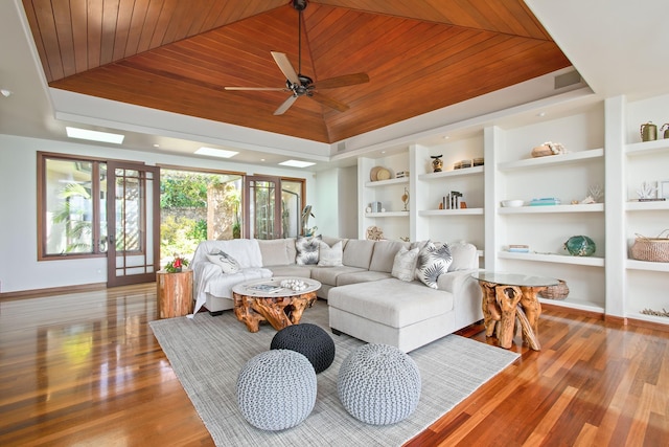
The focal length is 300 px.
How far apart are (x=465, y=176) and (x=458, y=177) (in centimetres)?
13

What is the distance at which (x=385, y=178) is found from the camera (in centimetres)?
654

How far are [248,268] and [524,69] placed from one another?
4.50 m

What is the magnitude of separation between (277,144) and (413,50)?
3225mm

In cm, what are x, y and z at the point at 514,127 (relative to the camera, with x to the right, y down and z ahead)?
(271, -144, 456)

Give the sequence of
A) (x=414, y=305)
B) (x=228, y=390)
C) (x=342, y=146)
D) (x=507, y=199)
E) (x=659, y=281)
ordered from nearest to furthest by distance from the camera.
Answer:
(x=228, y=390) < (x=414, y=305) < (x=659, y=281) < (x=507, y=199) < (x=342, y=146)

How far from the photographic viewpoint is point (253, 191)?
24.8 feet

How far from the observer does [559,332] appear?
10.4 feet

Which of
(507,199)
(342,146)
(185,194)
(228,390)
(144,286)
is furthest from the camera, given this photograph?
(185,194)

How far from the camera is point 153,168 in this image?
20.1 ft

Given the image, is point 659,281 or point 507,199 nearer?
point 659,281

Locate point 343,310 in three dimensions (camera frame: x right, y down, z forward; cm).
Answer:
(9, 85, 299)

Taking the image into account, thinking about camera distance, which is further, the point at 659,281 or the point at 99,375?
the point at 659,281

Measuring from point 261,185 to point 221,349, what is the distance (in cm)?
542

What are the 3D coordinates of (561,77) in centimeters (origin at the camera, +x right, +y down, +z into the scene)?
(276, -176, 369)

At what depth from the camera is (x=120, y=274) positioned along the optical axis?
577cm

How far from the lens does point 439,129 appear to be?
4.97m

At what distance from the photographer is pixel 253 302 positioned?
3121mm

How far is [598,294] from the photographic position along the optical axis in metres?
3.96

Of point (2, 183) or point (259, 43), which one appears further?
point (2, 183)

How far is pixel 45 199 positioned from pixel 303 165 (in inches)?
194

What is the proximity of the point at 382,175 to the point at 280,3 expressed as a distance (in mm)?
3775

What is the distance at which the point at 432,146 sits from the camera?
18.8 feet
